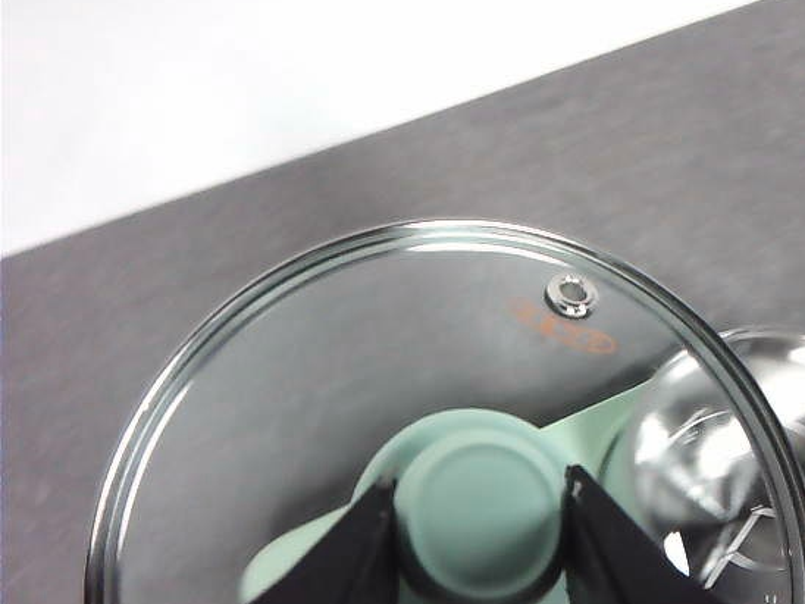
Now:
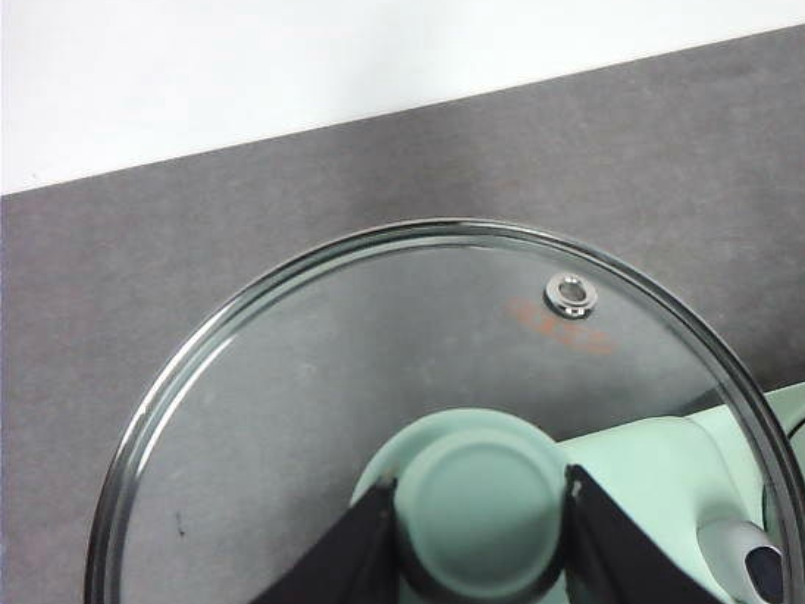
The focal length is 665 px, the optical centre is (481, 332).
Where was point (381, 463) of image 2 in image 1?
on the gripper
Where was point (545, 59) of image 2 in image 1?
[364, 112]
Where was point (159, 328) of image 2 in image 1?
out of view
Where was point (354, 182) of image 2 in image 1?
[184, 256]
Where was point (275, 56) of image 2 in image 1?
[74, 145]
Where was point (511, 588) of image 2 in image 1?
moved
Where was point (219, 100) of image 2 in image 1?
[26, 195]
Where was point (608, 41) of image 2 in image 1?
[424, 88]
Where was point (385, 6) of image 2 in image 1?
[179, 83]
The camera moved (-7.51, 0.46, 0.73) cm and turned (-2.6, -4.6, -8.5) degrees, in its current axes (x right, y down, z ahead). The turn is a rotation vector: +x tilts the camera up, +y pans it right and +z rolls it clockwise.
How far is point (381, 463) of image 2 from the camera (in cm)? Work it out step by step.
In image 1: it moves with the camera, so can't triangulate
Depth ≈ 12.2 cm
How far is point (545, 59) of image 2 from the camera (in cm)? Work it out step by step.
In image 1: (364, 112)
Lens distortion: small
Without the rotation = (364, 112) rotated by (2.6, 4.6, 8.5) degrees = (453, 69)
Shift in x = 453 - 545 = -92 px
Pixels from centre = 453 - 481 = -28 px
Depth = (focal length · move right - pixels from centre · move ahead) / shift = (665 · (-7.51) - (-28) · 0.73) / (-92) = (-4994.15 - (-20.44)) / (-92) = -4973.71 / (-92) = 54.1 cm
